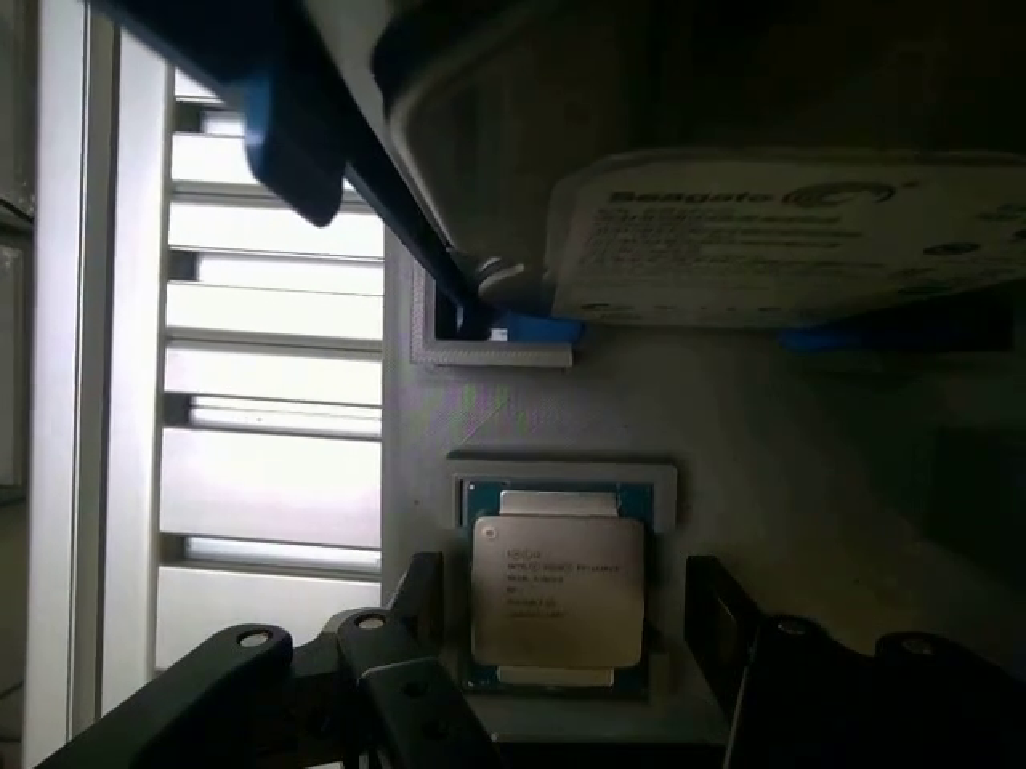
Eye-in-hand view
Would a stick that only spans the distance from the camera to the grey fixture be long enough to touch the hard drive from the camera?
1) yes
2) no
1
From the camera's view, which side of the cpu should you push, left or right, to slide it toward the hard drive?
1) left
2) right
1
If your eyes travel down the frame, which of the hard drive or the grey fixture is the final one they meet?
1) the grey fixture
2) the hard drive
1
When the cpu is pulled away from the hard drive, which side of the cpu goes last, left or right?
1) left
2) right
2
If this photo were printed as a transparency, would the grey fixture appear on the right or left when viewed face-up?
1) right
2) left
1
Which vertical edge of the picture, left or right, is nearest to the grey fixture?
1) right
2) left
1
